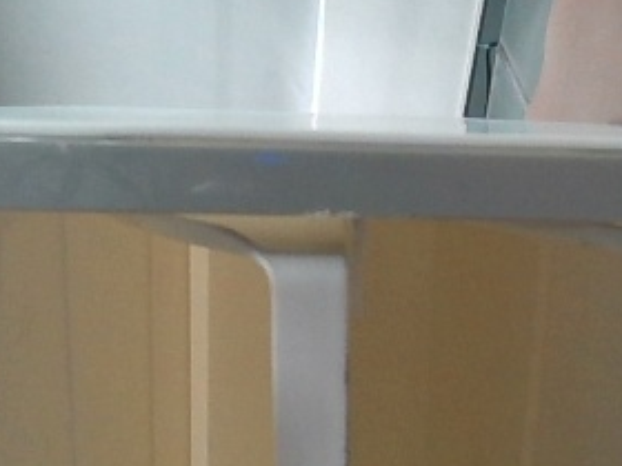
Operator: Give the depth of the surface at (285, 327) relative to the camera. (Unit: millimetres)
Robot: 130
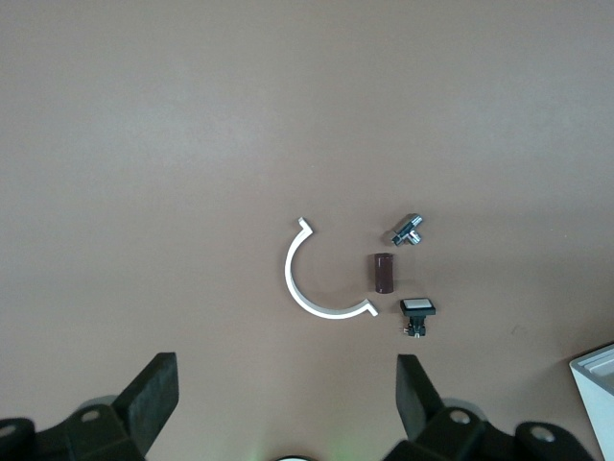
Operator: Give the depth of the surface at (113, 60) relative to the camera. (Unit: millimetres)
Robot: 561
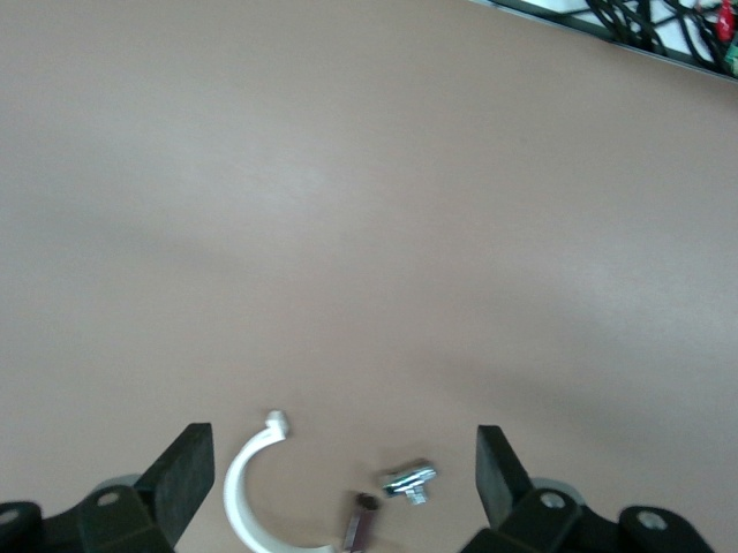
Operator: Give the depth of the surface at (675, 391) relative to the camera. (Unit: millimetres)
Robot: 477
